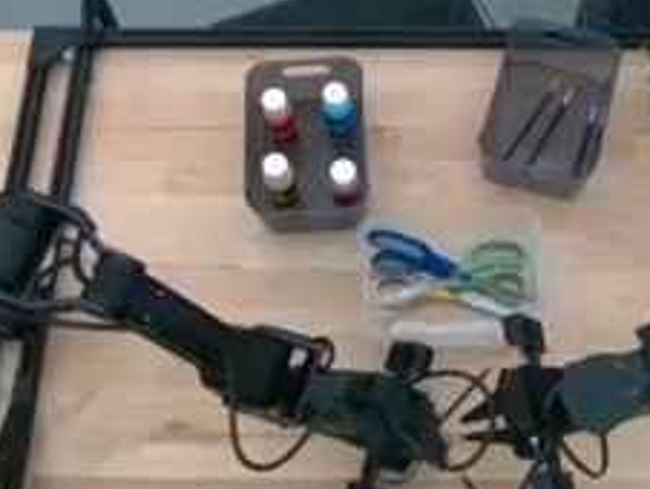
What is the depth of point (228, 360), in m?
0.799
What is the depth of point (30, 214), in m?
0.696
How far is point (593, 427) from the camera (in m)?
0.799
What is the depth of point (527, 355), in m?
0.852
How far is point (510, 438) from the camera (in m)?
0.806
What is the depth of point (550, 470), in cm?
78.4
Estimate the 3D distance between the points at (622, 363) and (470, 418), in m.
0.194
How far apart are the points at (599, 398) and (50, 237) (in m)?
0.444
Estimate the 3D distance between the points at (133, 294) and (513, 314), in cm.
34.2
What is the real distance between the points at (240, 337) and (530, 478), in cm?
27.9
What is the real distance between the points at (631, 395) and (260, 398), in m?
0.326
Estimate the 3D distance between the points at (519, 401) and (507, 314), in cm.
10.4
